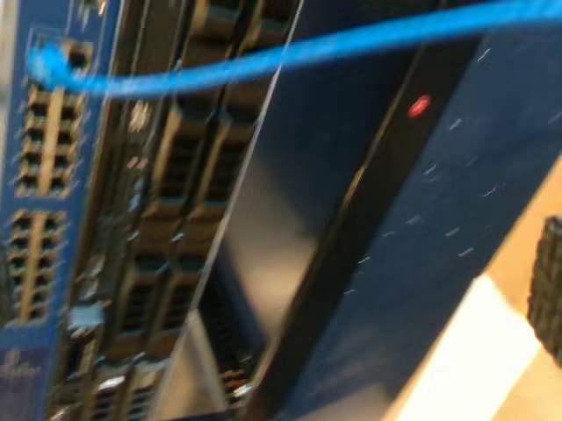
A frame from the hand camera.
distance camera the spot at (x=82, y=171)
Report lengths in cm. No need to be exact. ~30cm
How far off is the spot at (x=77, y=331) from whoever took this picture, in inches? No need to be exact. ~14in
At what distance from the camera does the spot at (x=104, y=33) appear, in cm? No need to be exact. ~26cm
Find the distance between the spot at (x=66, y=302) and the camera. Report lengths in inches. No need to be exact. ~14in
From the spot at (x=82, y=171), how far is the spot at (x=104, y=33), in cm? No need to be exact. ~8cm
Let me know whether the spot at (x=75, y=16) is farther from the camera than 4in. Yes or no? yes
